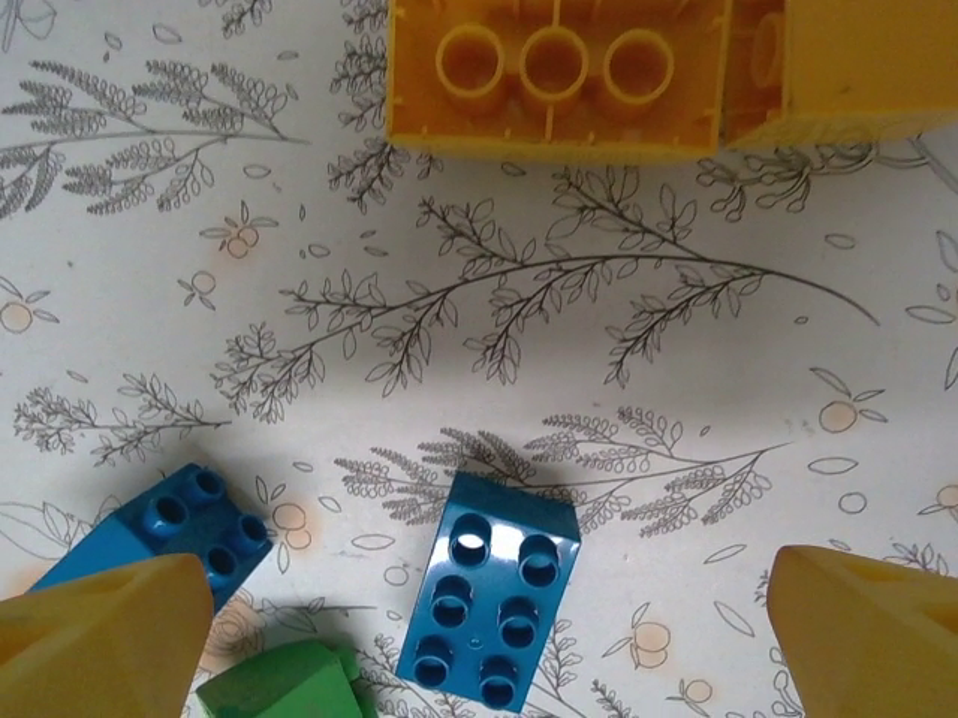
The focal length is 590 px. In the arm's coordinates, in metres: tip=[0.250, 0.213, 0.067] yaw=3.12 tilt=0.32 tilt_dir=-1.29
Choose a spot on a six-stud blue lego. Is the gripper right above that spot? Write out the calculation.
Six-stud blue lego: at (494, 599)
Going straight down, the gripper lands at: (508, 471)
Error right in the picture ~ -0.002 m
Error up in the picture ~ -0.026 m
Picture right, in the arm's axes = (cos(yaw), sin(yaw)) = (cos(3.12), sin(3.12)) = (-1.000, 0.022)
Picture up, in the arm's axes = (-sin(yaw), cos(yaw)) = (-0.022, -1.000)
Move = error right * picture right + error up * picture up = -0.002 * (-1.000, 0.022) + (-0.026) * (-0.022, -1.000) = (0.003, 0.026) m
Target = tip + move = (0.250, 0.213) + (0.003, 0.026) = (0.253, 0.239) m
Length of the move = sqrt(0.003**2 + 0.026**2) = 0.026 m
Lined up (within 0.02 m)? 0.026 >= 0.02, so no
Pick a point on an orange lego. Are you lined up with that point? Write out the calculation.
Orange lego: at (554, 74)
Going straight down, the gripper lands at: (508, 471)
Error right in the picture ~ 0.011 m
Error up in the picture ~ 0.088 m
Picture right, in the arm's axes = (cos(yaw), sin(yaw)) = (cos(3.12), sin(3.12)) = (-1.000, 0.022)
Picture up, in the arm's axes = (-sin(yaw), cos(yaw)) = (-0.022, -1.000)
Move = error right * picture right + error up * picture up = 0.011 * (-1.000, 0.022) + 0.088 * (-0.022, -1.000) = (-0.013, -0.088) m
Target = tip + move = (0.250, 0.213) + (-0.013, -0.088) = (0.237, 0.125) m
Length of the move = sqrt((-0.013)**2 + (-0.088)**2) = 0.089 m
Lined up (within 0.02 m)? 0.089 >= 0.02, so no
